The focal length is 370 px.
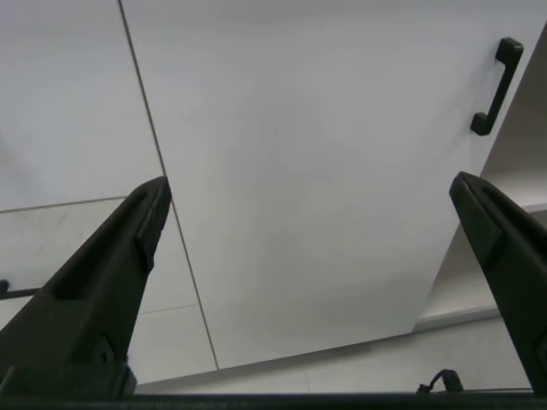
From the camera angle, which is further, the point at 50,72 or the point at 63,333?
the point at 50,72

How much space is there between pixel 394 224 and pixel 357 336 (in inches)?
11.16

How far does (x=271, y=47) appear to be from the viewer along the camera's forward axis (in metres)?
0.332

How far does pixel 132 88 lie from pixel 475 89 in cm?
34.6

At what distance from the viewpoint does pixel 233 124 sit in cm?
37.4

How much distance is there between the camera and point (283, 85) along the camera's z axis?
1.171 ft

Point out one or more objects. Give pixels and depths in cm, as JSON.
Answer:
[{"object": "closed door", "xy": [300, 171], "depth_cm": 42.4}]

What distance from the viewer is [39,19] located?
0.297m

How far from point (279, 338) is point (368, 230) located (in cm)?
27.1

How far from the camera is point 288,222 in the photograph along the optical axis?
47.2 cm

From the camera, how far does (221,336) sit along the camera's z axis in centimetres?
61.4

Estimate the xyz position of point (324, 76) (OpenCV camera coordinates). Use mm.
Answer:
(49, -122, 358)

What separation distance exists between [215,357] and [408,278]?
1.166 feet

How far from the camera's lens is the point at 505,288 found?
0.321 feet

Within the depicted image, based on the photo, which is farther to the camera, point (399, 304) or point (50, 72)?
point (399, 304)

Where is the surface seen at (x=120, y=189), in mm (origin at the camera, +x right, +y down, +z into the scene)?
(-162, -16, 405)

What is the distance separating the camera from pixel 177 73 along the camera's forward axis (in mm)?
335
